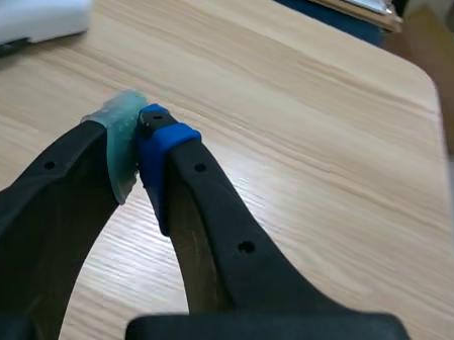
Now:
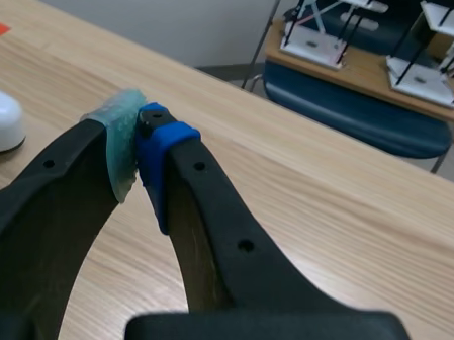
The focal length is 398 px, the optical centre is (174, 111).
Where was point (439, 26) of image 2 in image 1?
out of view
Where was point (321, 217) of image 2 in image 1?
[311, 79]
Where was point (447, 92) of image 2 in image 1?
[380, 1]
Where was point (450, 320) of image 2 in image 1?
[393, 138]
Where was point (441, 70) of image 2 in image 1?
out of view
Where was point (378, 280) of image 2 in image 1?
[350, 117]
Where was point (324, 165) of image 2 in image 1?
[309, 44]
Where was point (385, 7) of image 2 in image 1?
out of view
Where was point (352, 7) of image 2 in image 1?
out of view
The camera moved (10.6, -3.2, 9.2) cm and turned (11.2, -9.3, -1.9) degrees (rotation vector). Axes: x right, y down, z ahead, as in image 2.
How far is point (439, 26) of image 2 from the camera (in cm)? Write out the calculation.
In image 1: out of view, so can't triangulate
Depth ≈ 84.3 cm
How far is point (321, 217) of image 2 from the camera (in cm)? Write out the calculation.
In image 1: (311, 79)
Lens distortion: small
Corrected for the turn = (311, 79) rotated by (-11.2, 9.3, 1.9) degrees = (389, 164)
Shift in x = 389 - 321 = 68 px
Pixels from centre = 389 - 174 = 215 px
Depth = (focal length * move right - pixels from centre * move ahead) / shift = (398 * 10.6 - 215 * 9.2) / 68 = (4218.8 - 1978) / 68 = 2240.8 / 68 = 33.0 cm
